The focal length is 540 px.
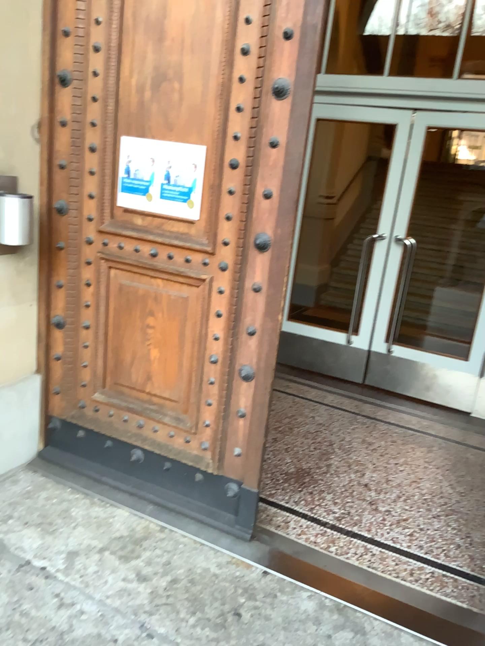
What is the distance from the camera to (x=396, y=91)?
3.97 m

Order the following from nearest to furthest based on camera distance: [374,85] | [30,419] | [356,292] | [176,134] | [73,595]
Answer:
[73,595] < [176,134] < [30,419] < [374,85] < [356,292]

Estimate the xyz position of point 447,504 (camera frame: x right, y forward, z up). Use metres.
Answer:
(1.11, 2.90, -1.02)

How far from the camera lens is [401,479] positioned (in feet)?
10.2

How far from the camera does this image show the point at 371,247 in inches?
169

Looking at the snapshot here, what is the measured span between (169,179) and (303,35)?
78 cm

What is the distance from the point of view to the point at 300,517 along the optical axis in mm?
2645

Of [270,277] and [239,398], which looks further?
[239,398]

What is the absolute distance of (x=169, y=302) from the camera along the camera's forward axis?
2445mm

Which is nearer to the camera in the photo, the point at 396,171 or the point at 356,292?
the point at 396,171

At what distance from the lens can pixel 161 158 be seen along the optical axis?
233 centimetres

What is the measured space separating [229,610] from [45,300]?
162cm

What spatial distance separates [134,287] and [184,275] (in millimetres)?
293

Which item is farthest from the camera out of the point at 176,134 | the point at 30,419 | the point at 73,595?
the point at 30,419

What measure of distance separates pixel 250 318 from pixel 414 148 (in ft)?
8.19

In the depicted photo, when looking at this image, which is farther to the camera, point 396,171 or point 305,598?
point 396,171

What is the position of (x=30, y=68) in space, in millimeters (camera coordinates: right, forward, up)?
(-909, 2316, 1067)

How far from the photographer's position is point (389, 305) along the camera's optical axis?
14.1 ft

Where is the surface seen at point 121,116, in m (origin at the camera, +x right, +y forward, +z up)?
(-0.53, 2.37, 0.88)

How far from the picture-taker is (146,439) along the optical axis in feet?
8.53

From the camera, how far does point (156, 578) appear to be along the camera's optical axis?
7.07ft

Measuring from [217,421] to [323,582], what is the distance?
0.79m

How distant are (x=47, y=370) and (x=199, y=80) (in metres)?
1.58
